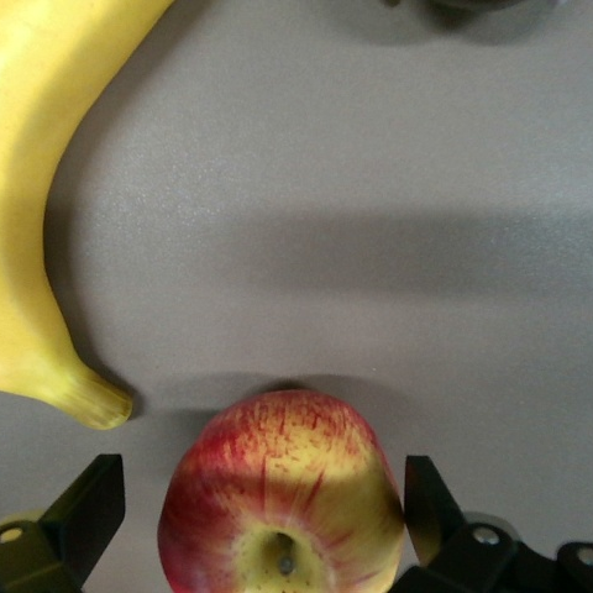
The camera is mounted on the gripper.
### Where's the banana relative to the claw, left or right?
left

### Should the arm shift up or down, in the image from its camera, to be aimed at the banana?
up

